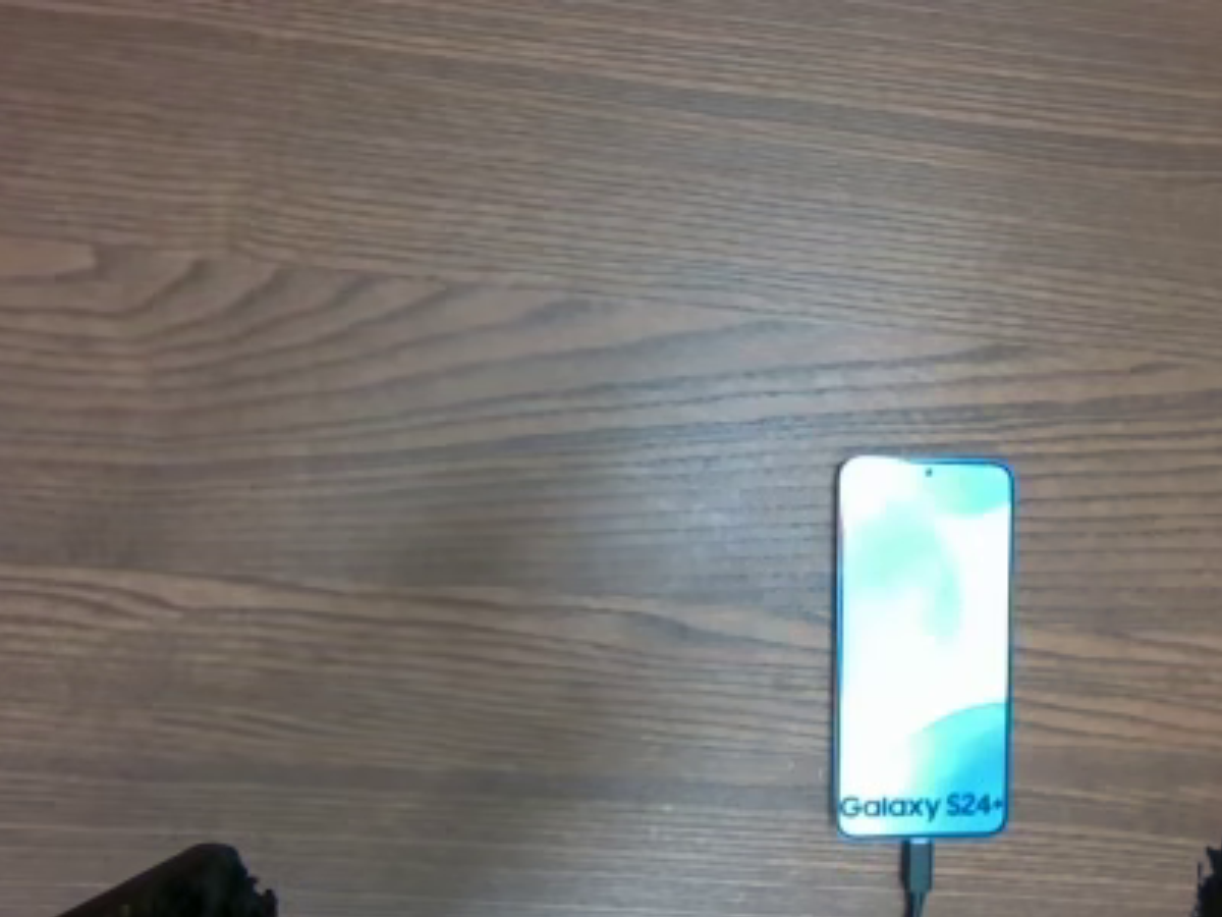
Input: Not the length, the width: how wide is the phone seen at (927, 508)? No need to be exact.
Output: It measures about 7 centimetres.
